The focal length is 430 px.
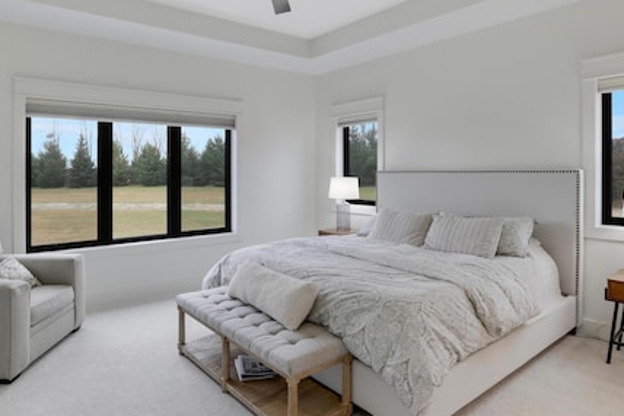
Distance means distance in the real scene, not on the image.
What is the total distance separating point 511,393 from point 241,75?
408 centimetres

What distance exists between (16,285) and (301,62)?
145 inches

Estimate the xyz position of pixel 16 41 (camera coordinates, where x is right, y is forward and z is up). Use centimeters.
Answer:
(-259, 354, 146)

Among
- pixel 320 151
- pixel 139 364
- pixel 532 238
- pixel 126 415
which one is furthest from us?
pixel 320 151

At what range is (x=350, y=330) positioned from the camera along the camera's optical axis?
2.35m

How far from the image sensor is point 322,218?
5874 millimetres

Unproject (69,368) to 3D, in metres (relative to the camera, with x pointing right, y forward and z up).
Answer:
(-1.63, 2.91, -1.06)

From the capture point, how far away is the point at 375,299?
2.34m

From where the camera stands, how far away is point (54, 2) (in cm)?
318

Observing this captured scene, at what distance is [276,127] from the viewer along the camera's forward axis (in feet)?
17.8

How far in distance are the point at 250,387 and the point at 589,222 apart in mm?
2857

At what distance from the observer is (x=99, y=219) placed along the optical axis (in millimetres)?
4262

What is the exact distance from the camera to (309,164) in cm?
582

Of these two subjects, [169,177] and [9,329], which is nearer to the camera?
[9,329]

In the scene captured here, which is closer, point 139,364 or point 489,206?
point 139,364

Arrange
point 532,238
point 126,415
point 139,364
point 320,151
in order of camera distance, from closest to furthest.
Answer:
1. point 126,415
2. point 139,364
3. point 532,238
4. point 320,151

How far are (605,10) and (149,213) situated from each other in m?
4.50

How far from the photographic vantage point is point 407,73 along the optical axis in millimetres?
4642

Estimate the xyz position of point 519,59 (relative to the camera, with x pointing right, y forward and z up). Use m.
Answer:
(1.82, 3.76, 1.31)

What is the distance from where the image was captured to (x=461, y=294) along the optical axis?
2.52m

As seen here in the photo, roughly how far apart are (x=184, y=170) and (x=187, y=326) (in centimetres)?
187

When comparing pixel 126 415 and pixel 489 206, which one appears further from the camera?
pixel 489 206

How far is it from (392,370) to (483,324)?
2.32 ft
